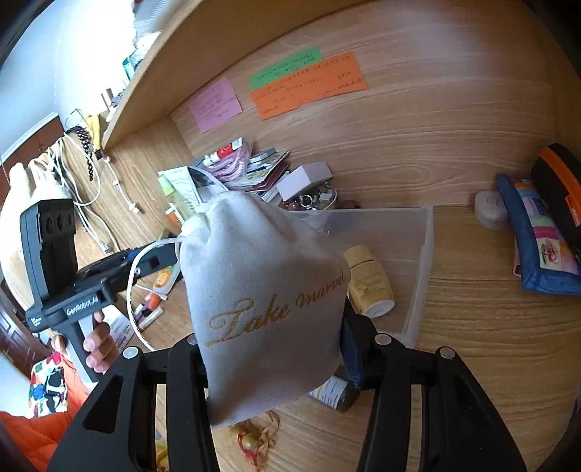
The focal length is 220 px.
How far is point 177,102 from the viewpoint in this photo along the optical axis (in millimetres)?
379

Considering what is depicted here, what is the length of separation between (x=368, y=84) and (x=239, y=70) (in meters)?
0.23

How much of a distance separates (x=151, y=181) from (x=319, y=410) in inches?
21.45

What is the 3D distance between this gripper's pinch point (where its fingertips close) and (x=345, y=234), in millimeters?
206

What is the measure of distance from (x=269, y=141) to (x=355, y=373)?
0.42 meters

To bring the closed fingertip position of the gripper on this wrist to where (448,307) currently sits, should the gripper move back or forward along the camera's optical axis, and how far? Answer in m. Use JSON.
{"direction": "forward", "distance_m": 0.062}

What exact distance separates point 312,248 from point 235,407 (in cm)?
7.1

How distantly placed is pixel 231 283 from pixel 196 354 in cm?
3.4

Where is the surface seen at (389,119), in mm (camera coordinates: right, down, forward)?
(151, -181, 272)

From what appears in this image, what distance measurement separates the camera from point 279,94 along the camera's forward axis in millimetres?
325

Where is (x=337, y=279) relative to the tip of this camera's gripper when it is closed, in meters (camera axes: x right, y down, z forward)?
(0.020, -0.021, -0.038)

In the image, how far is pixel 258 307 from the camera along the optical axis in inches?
2.82

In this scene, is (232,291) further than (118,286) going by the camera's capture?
No

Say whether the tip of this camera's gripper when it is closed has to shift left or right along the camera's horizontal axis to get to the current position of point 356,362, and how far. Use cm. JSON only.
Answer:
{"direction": "right", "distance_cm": 2.4}

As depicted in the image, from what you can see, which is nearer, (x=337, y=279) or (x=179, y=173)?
(x=337, y=279)

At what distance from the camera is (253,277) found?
0.07 m

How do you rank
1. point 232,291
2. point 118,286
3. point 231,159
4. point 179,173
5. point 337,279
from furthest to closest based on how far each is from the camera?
point 231,159 > point 179,173 > point 118,286 > point 337,279 > point 232,291

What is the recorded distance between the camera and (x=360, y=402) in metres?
0.16

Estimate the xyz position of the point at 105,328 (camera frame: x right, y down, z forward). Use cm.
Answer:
(-18.1, 8.6, 15.6)

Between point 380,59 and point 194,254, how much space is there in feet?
1.08

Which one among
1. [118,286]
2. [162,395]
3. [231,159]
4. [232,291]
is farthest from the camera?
[231,159]

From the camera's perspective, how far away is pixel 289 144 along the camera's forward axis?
0.39m

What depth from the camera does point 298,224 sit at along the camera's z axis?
101 millimetres

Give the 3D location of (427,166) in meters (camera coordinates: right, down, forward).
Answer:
(0.218, -0.117, 0.287)

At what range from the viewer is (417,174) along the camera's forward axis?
305 millimetres

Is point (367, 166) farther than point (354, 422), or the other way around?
point (367, 166)

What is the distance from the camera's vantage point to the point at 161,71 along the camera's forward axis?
0.572 ft
